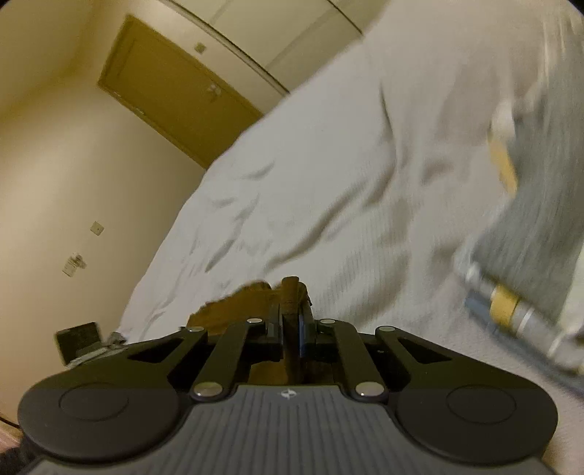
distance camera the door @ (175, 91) Maybe 211.1 cm.
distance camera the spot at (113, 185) Maybe 197.3 cm.
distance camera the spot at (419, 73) Maybe 22.7 cm.
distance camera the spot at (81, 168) Maybe 176.7 cm.
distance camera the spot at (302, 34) Maybe 161.7 cm.
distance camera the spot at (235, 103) Maybe 216.7 cm.
